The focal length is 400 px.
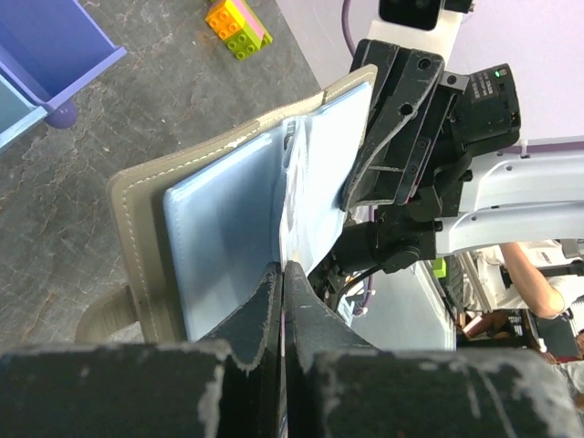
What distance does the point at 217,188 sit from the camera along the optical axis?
0.122m

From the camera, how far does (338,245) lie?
525 mm

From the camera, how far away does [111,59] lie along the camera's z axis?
227mm

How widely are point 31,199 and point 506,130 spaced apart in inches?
14.01

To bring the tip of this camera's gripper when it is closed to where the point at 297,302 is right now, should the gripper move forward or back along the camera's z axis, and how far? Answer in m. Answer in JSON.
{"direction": "back", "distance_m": 0.050}

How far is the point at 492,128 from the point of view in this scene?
32.5 cm

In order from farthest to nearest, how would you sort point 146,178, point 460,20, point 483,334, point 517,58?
point 483,334, point 517,58, point 460,20, point 146,178

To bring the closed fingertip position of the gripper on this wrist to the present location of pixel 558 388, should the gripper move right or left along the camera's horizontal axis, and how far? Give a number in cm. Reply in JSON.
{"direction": "right", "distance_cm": 2.5}

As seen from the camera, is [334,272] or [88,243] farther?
[334,272]

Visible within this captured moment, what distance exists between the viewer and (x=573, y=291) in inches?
54.12

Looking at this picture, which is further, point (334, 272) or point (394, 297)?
point (394, 297)

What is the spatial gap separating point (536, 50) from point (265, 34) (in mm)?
419

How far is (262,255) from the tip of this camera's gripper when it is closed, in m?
0.012

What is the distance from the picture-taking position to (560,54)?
594 mm

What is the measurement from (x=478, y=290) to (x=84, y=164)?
4.708 ft

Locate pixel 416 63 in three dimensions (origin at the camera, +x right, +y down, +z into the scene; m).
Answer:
(0.080, -0.100, 0.253)

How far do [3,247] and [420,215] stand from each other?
345mm

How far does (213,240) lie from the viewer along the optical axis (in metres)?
0.126

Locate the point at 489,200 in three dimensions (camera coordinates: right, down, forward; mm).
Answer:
(198, -19, 396)

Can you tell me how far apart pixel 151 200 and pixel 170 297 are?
0.107 ft

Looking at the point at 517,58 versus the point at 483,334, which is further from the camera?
the point at 483,334

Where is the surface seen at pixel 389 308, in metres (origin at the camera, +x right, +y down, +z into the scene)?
(0.168, 0.155, 0.682)

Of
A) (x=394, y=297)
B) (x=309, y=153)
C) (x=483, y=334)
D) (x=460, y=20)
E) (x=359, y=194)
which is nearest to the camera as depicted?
(x=309, y=153)

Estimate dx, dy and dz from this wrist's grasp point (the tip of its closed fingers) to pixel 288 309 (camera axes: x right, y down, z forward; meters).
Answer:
(0.003, 0.003, -0.053)

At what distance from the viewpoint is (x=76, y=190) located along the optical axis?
0.268 m

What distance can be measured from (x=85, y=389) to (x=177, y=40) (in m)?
0.430

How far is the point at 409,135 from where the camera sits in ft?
0.879
